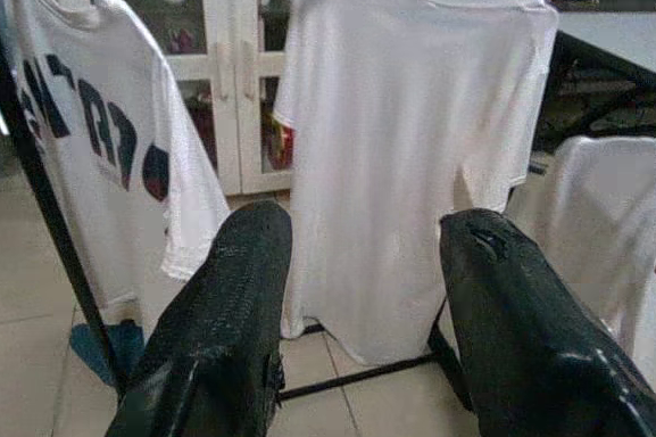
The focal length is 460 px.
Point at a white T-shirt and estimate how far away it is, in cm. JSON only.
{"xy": [410, 90], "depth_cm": 66.7}
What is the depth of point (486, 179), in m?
0.645
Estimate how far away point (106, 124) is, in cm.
55.9
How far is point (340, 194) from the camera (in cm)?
83.0
